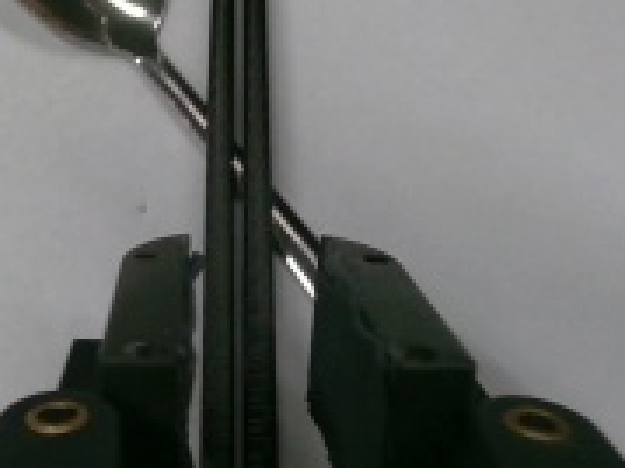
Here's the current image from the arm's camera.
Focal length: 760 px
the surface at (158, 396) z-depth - 6.9 centimeters.
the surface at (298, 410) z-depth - 10.0 centimeters.
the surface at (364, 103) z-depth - 14.7 centimeters.
